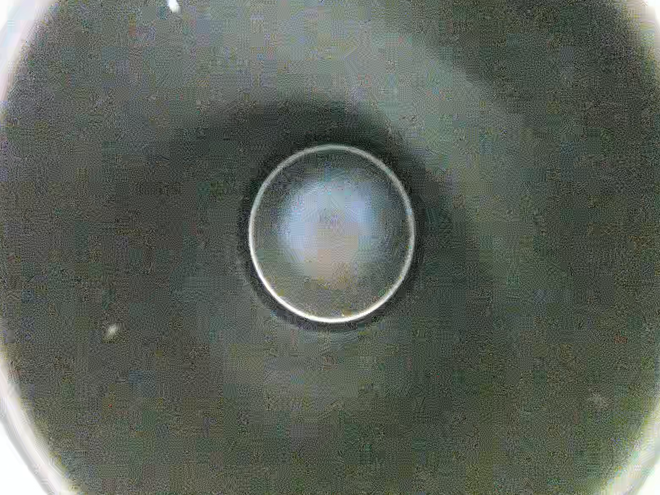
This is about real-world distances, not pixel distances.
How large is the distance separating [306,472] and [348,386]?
0.019m

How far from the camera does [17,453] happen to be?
0.085ft

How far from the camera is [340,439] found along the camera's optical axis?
0.145 feet

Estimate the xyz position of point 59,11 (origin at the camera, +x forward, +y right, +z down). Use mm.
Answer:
(28, -27, -22)

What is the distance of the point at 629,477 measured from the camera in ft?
0.080

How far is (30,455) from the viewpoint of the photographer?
2.6 cm

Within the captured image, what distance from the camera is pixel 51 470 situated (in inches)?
1.06

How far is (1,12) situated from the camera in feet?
0.089

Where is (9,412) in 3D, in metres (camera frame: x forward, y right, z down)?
(0.026, -0.030, 0.014)

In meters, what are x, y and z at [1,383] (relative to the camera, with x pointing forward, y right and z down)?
(0.026, -0.030, 0.012)

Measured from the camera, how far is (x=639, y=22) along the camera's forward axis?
0.023 m

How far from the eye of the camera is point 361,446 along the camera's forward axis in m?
0.060

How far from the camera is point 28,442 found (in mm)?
27
